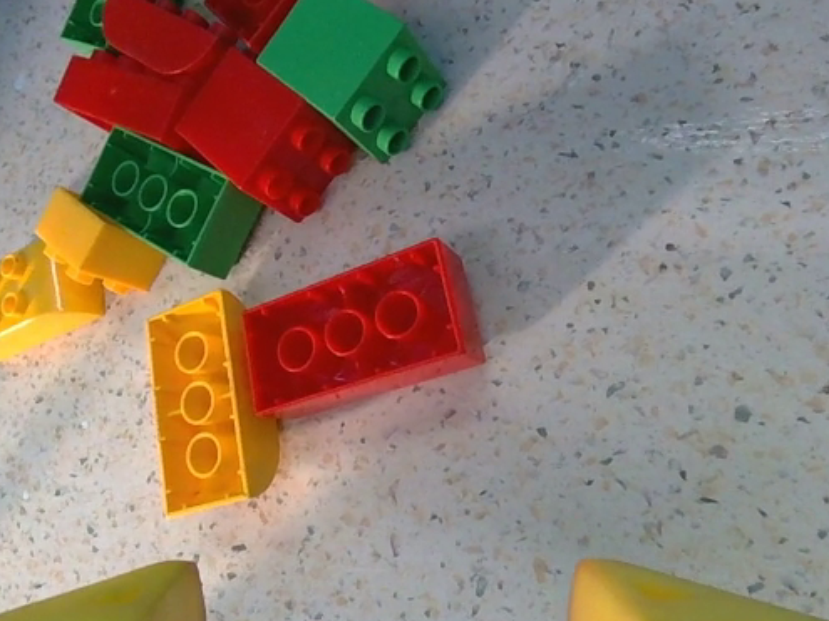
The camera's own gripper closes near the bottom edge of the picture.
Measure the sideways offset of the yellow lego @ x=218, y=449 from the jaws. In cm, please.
left by 4.9 centimeters
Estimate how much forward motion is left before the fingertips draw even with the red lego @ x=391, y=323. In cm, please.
about 9.1 centimeters
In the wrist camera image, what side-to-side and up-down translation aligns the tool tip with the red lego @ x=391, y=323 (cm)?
right by 0.2 centimeters, then up by 0.2 centimeters
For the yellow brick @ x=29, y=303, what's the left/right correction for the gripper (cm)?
left by 13.6 centimeters
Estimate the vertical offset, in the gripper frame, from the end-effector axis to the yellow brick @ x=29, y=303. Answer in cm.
down by 2.3 centimeters
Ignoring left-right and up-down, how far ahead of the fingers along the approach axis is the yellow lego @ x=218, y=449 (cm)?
about 9.4 centimeters
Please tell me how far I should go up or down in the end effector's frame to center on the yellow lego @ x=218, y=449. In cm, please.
down by 4.0 centimeters
